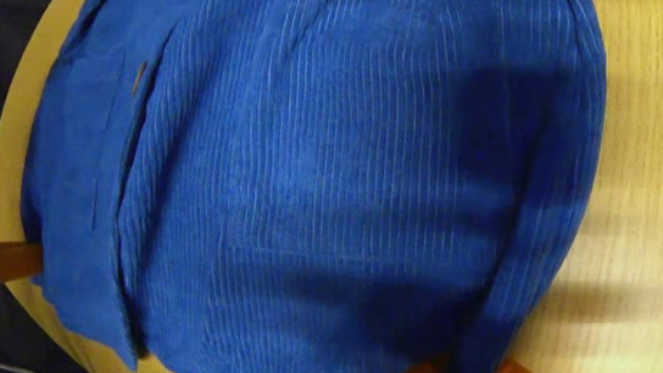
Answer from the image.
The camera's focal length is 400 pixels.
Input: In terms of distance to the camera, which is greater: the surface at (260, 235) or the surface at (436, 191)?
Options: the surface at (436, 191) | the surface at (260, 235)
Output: the surface at (260, 235)
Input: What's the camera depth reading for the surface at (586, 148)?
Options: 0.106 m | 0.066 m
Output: 0.106 m
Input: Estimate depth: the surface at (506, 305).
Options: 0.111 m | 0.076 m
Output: 0.111 m
